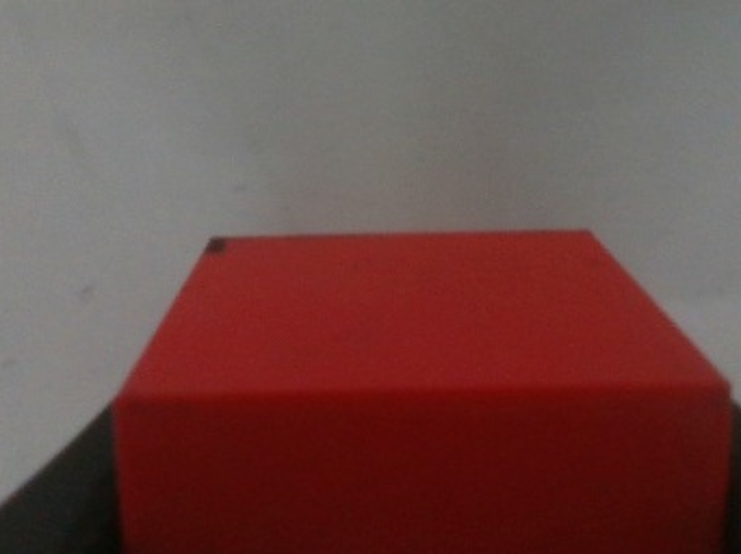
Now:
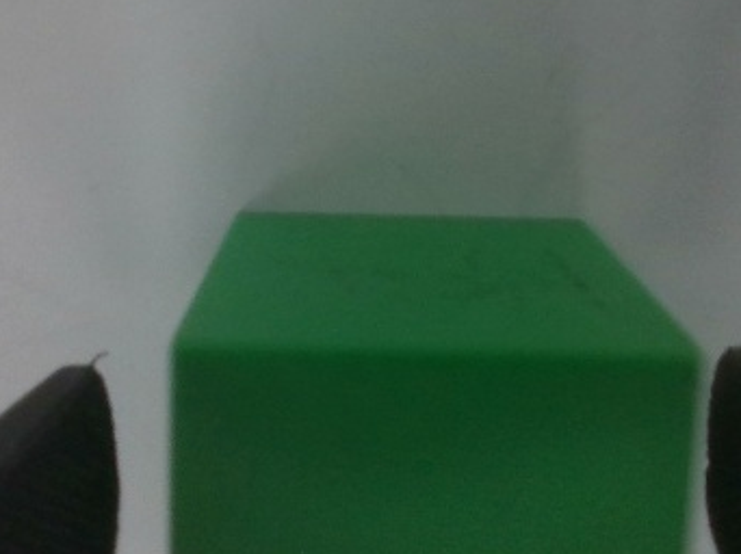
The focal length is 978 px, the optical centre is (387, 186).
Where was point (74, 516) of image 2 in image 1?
on the gripper
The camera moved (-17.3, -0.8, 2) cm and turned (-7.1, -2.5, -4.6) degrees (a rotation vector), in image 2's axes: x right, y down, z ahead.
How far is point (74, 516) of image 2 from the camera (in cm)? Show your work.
In image 1: it moves with the camera, so can't triangulate
Depth by eye ≈ 10.4 cm
